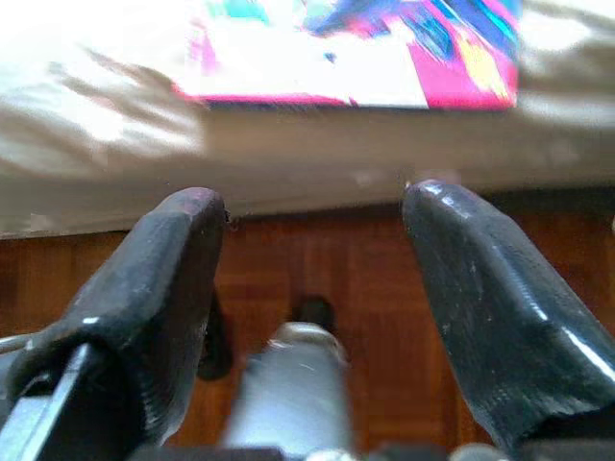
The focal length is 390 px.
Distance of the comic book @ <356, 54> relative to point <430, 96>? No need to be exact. roughly 6 cm
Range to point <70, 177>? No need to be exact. roughly 32 cm
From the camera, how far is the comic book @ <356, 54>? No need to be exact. roughly 26 cm
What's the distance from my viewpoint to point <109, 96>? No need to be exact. roughly 28 cm
